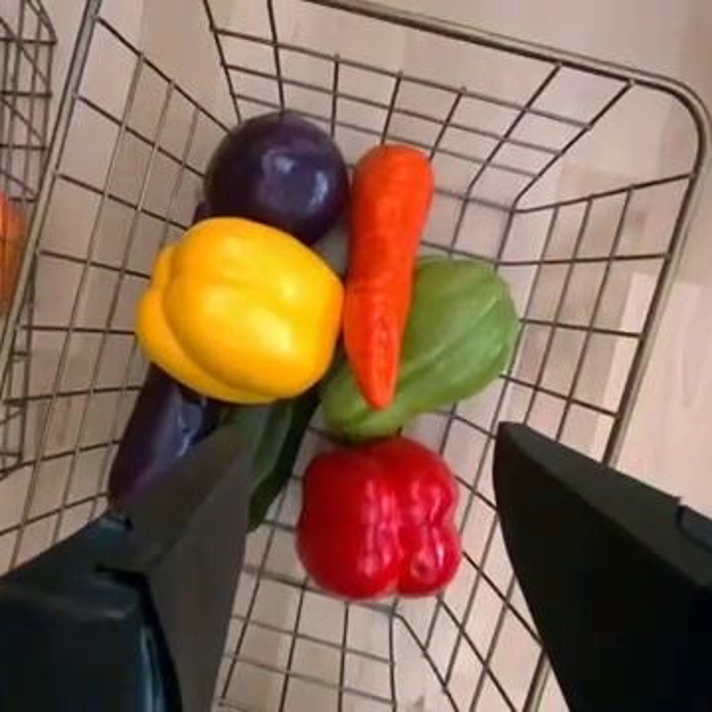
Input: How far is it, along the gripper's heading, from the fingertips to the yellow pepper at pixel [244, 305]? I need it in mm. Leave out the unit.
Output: 149
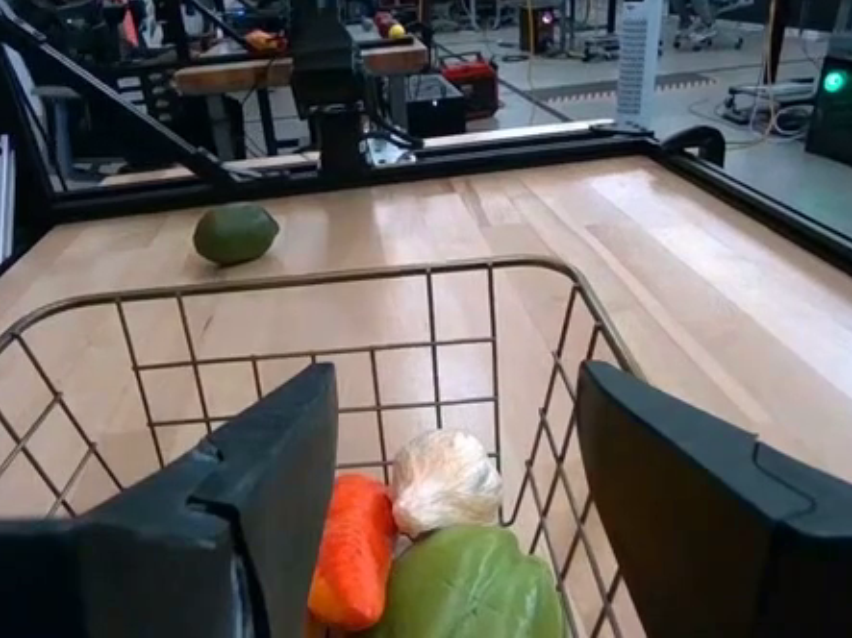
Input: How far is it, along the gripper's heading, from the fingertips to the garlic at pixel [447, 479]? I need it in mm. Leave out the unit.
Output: 90
